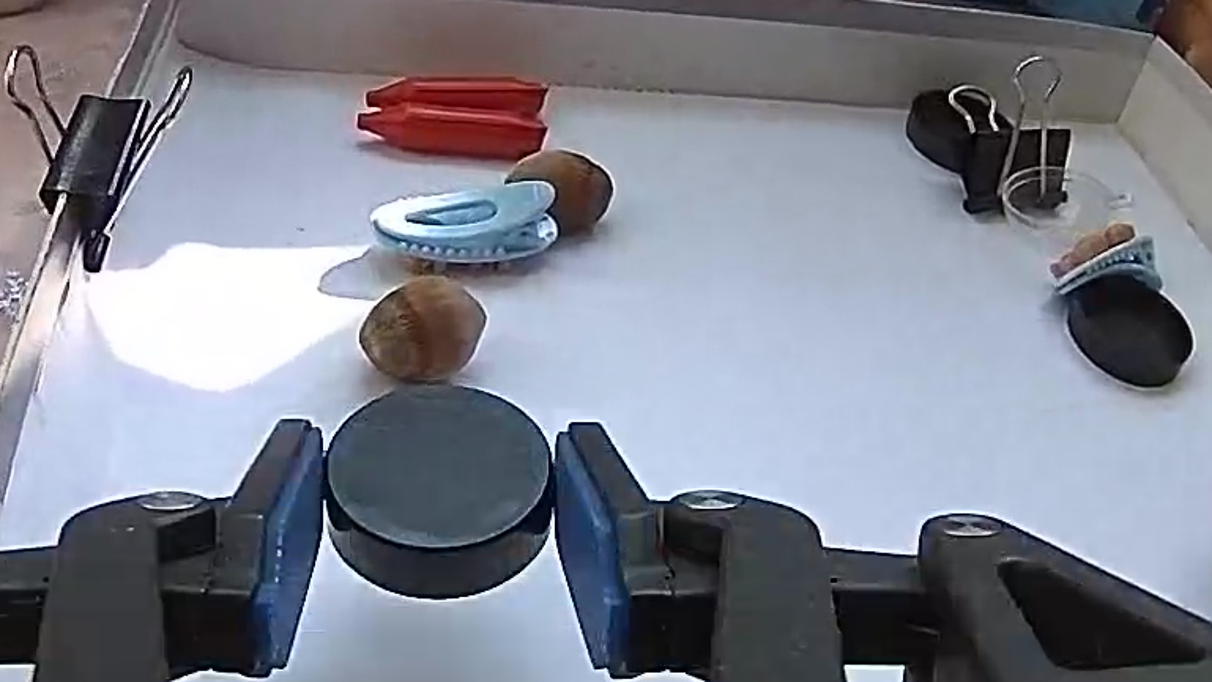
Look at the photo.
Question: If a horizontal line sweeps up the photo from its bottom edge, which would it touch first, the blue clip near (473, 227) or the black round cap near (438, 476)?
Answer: The black round cap

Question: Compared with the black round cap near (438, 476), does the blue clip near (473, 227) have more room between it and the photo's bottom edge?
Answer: Yes

